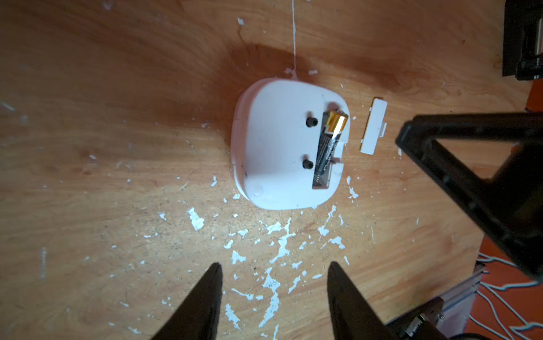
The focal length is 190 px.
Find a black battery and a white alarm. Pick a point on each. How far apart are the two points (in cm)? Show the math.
Black battery: at (328, 148), depth: about 14.5 cm
White alarm: at (273, 148), depth: about 13.0 cm
Offset in the image plane: about 4.2 cm
Depth offset = 14.5 - 13.0 = 1.5 cm
Straight-line distance = sqrt(offset in the image plane^2 + depth offset^2) = sqrt(4.2^2 + 1.5^2) = 4.5 cm
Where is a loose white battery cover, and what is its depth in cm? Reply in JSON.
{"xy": [372, 126], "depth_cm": 21.6}
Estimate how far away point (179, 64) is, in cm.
12.9
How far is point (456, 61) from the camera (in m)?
0.258
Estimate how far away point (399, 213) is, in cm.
28.0
